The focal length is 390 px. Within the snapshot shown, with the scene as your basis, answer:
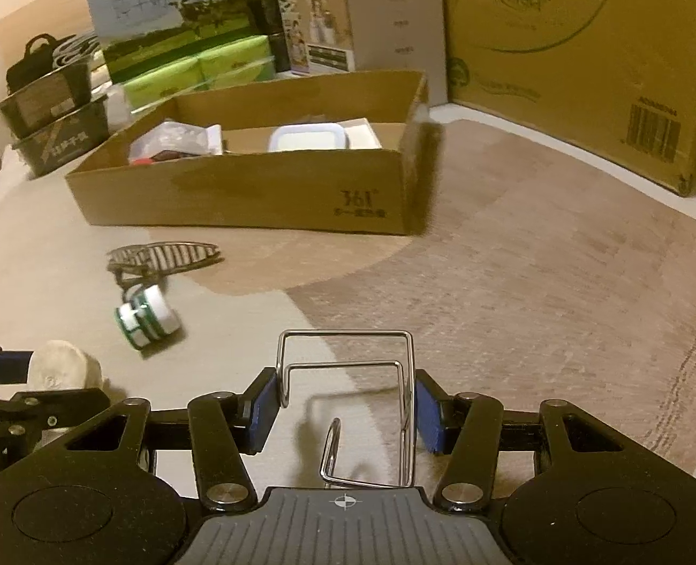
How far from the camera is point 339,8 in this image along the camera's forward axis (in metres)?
0.352

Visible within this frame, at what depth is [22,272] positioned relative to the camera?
0.321 m

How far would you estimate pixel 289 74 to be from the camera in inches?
27.14

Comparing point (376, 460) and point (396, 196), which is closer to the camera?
point (376, 460)

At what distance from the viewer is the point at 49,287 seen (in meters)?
0.292

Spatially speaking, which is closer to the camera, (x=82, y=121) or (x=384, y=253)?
(x=384, y=253)

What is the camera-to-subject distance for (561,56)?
31.0 cm

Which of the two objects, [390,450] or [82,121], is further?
[82,121]

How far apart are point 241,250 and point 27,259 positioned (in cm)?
27.8

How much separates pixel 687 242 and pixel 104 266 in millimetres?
482

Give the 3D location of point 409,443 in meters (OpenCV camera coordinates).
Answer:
(0.023, 0.061, 0.142)

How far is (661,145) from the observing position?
27.0 centimetres

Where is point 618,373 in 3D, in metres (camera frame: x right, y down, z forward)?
(0.141, 0.047, 0.171)

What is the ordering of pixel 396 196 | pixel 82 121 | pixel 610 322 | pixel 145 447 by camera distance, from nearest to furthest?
pixel 145 447
pixel 610 322
pixel 396 196
pixel 82 121

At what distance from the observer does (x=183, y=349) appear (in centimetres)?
22.4

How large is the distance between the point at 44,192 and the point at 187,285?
1.449 feet

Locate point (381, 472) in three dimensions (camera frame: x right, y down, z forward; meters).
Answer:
(0.015, 0.082, 0.159)

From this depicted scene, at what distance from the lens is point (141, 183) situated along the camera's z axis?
0.976 ft

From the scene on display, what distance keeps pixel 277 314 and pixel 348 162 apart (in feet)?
0.341

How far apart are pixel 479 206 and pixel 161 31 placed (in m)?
0.601

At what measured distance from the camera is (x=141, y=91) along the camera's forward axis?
1.694 feet

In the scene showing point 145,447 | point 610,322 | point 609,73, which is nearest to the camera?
point 145,447

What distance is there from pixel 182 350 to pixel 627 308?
271 mm
